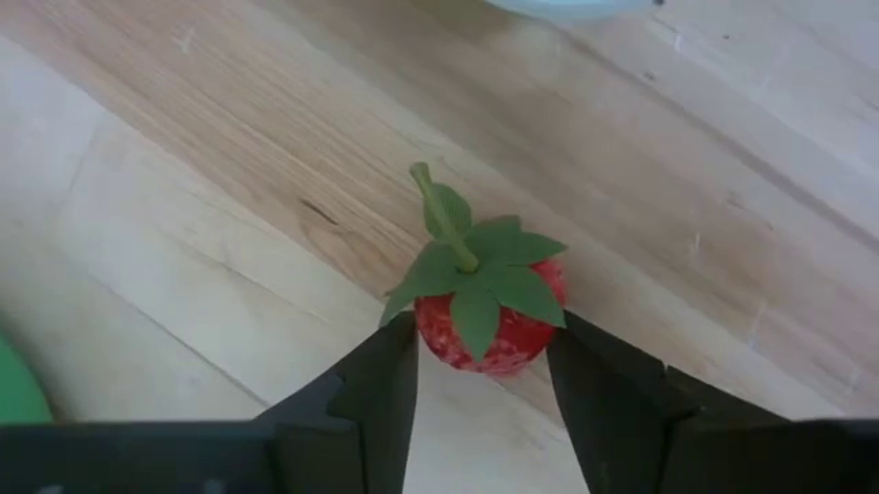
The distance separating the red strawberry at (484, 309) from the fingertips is 0.024 meters.
